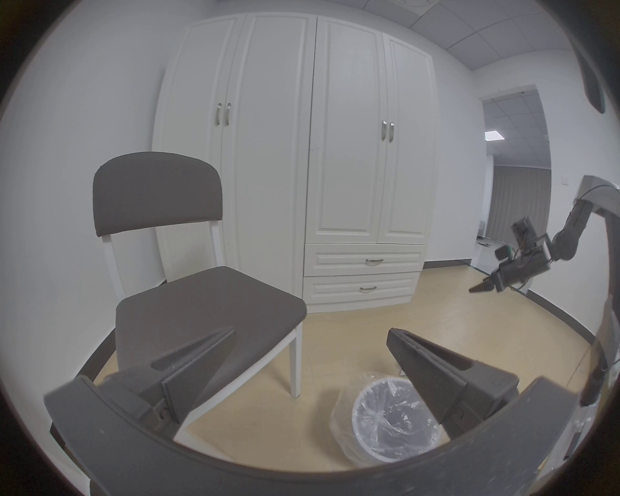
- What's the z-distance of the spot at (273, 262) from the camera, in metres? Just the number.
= 0.835
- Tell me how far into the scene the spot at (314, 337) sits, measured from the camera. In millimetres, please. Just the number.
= 795
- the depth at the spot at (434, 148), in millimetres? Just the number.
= 750
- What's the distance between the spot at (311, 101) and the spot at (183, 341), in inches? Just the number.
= 37.5
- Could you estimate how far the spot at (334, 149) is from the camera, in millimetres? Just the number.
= 706
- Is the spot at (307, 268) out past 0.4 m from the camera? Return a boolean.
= true
